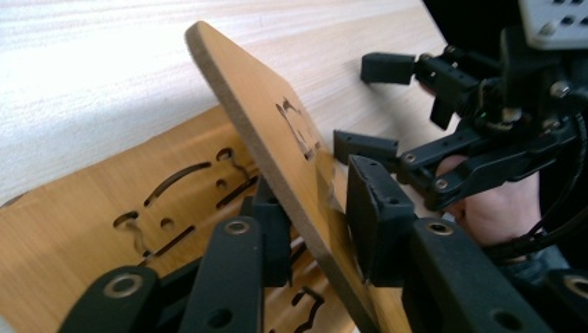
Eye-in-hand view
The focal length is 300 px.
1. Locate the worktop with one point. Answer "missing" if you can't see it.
column 104, row 63
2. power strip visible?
no
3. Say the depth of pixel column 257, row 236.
Maybe 6.9cm.
